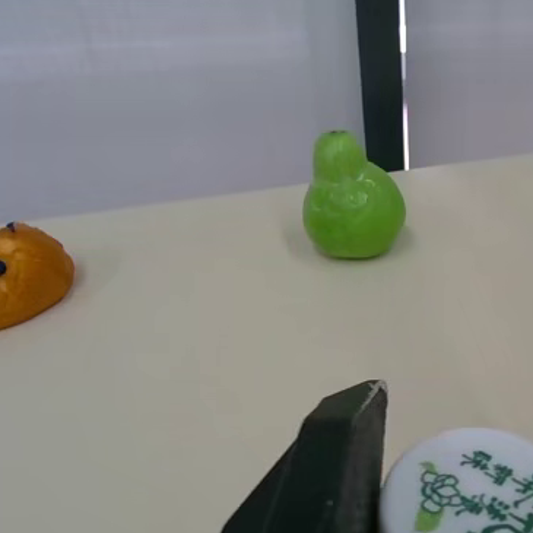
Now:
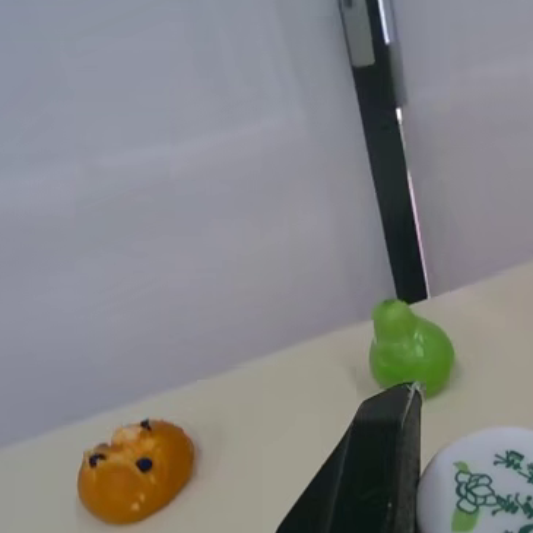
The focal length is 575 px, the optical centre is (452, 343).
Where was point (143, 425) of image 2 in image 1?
[8, 227]
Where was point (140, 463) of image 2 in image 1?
out of view
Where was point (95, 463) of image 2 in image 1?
out of view
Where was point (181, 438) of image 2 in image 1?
[56, 253]
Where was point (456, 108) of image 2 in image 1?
out of view
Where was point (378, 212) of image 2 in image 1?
[360, 72]
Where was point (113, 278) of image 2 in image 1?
[27, 77]
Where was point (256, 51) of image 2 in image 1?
out of view
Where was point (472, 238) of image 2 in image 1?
[463, 130]
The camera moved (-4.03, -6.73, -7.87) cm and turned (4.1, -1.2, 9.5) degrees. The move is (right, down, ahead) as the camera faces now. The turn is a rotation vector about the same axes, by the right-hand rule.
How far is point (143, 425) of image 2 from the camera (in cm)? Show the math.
Match in image 1: (8, 227)
Lens distortion: too large to triangulate
Depth by eye ≈ 44.9 cm
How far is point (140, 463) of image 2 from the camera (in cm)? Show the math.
Match in image 1: out of view, so can't triangulate
Depth by eye ≈ 42.4 cm
